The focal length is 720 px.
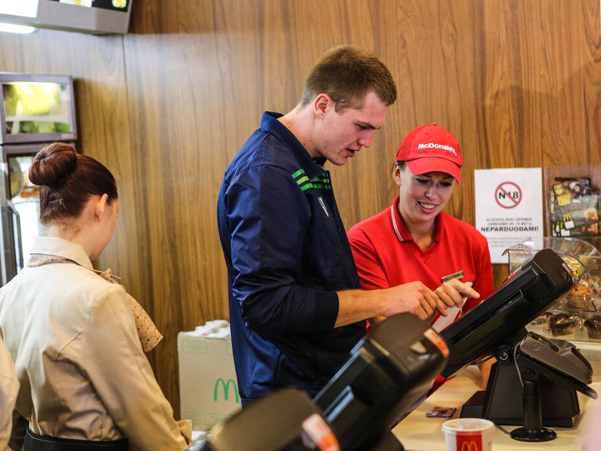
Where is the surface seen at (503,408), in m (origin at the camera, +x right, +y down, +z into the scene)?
(0.52, 0.47, 1.85)

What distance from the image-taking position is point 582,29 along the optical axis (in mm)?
3102

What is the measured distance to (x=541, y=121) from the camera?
10.5ft

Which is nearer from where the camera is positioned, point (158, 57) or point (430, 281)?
point (430, 281)

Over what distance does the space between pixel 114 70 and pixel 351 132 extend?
2.46 meters

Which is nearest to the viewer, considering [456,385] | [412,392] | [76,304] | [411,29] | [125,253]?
[412,392]

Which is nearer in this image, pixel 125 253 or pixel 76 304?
pixel 76 304

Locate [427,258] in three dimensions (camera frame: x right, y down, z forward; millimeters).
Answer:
(447, 118, 2547)

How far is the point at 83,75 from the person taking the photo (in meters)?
4.13

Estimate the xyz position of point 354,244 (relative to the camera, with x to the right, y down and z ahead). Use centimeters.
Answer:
(19, 7, 255)

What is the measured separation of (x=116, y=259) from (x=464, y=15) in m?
2.32

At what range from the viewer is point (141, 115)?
402 cm

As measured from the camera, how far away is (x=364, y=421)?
780mm

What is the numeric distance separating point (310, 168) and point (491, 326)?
63 centimetres

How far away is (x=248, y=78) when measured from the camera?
3.76m

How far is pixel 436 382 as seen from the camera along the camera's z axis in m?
2.22

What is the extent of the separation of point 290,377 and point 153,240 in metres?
2.35

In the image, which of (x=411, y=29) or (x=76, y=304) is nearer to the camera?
(x=76, y=304)

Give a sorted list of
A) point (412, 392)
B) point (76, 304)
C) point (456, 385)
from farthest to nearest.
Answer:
point (456, 385)
point (76, 304)
point (412, 392)

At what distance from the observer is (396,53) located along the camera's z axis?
344 cm

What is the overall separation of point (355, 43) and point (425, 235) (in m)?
1.31

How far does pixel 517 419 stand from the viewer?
6.04 feet

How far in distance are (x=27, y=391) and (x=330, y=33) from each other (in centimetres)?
230
